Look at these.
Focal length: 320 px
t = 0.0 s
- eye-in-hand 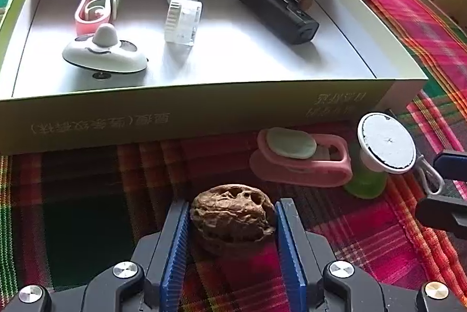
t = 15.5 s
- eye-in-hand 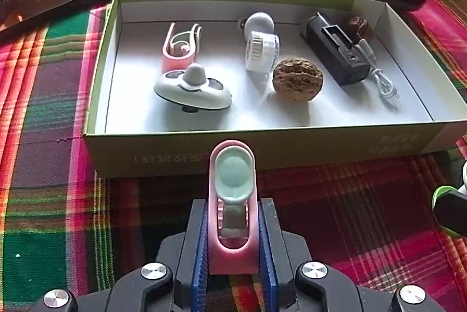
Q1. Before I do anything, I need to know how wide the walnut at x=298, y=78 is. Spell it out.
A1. three centimetres

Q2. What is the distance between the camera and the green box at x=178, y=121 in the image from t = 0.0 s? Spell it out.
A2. fourteen centimetres

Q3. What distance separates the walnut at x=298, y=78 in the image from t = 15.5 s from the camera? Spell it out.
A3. nineteen centimetres

